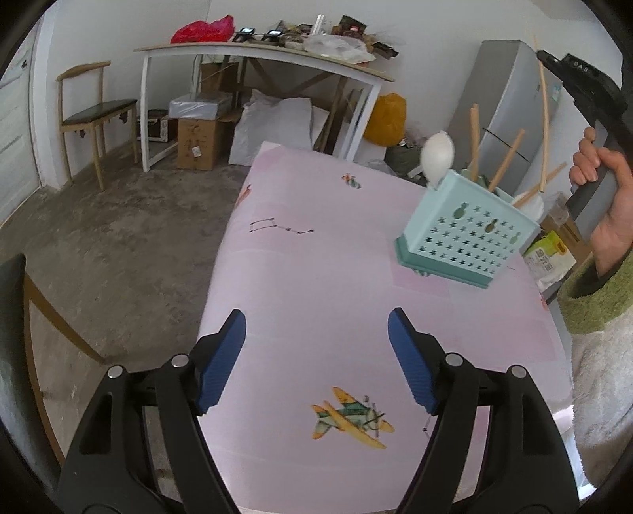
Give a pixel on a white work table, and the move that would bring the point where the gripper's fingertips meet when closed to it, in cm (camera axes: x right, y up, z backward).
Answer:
[257, 55], offset (-23.2, 78.9, -56.0)

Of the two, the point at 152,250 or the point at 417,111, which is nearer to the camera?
the point at 152,250

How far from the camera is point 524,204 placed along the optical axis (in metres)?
0.228

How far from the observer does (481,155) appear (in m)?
1.415

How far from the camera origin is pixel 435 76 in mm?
1518

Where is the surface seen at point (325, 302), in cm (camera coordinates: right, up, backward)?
(0.7, -5.0, -23.4)

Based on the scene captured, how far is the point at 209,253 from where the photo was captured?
834 mm

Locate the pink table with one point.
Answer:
(336, 308)

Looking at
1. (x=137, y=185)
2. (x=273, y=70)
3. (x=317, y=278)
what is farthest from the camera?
(x=273, y=70)

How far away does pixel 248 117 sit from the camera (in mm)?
1146

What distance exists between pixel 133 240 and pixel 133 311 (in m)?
0.326

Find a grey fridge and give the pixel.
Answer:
[506, 111]

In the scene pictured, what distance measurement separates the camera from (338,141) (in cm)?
162.2

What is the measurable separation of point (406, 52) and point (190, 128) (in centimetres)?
178.7

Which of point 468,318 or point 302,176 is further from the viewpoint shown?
point 302,176

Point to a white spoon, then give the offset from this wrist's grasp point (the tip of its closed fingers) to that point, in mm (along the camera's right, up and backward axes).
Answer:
(436, 156), offset (136, 143, -109)

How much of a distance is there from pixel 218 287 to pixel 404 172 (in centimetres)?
203.4

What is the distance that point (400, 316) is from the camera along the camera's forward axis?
0.336ft

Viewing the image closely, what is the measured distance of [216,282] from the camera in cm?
24.3

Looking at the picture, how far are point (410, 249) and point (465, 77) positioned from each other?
2.283 metres

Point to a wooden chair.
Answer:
[99,111]

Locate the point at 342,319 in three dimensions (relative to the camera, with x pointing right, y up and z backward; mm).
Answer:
(23, -65, -225)

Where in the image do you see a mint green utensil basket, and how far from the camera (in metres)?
(467, 237), 0.273 metres
